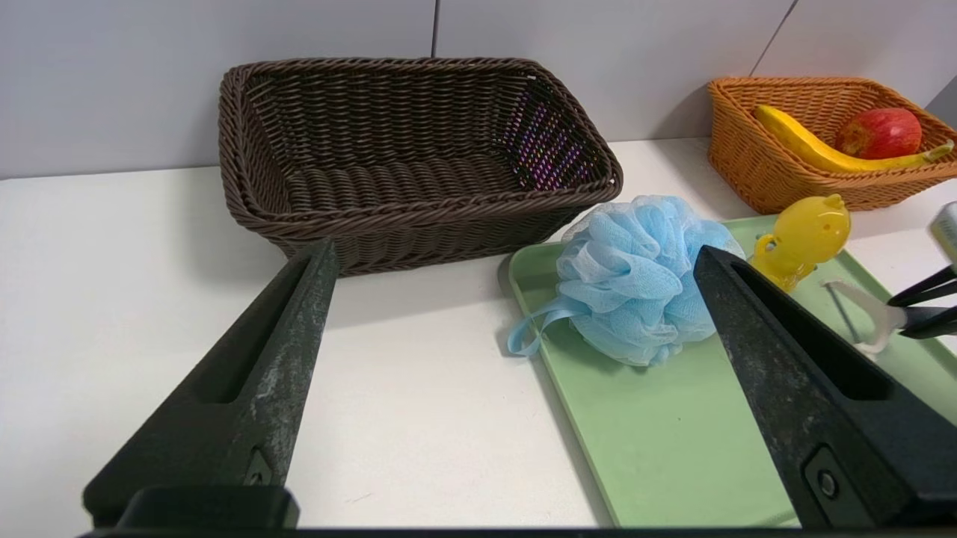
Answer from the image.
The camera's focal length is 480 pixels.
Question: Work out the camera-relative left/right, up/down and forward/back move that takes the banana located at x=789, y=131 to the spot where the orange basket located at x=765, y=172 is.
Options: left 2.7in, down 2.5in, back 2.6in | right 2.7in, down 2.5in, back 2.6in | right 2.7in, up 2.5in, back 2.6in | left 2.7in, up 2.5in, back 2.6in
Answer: left 2.7in, down 2.5in, back 2.6in

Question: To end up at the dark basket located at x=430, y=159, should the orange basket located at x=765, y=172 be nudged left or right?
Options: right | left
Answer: left

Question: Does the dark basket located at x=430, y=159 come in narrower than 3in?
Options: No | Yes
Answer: No

